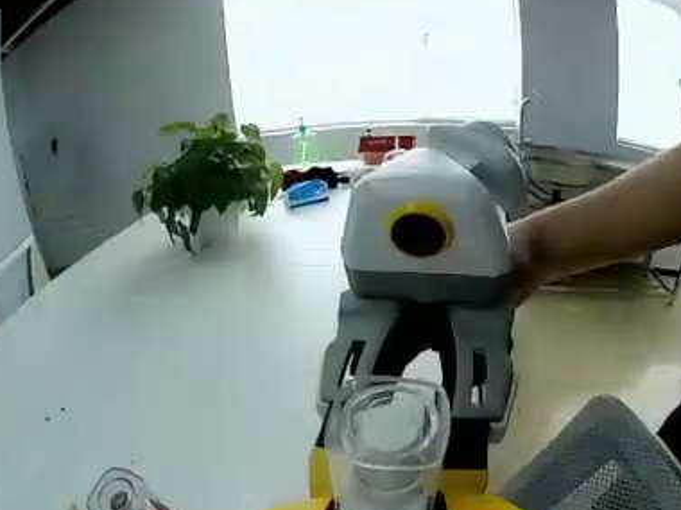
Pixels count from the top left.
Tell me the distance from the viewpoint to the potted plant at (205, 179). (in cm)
85.7 cm.

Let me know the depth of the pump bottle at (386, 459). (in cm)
8.0 cm.

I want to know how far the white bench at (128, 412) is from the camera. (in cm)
43.4 cm.

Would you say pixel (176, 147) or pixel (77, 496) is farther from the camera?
Pixel (176, 147).

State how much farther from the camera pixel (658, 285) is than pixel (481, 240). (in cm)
175.3 cm.

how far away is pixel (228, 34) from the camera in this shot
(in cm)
213.4 cm.

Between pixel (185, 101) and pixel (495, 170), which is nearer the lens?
Pixel (495, 170).

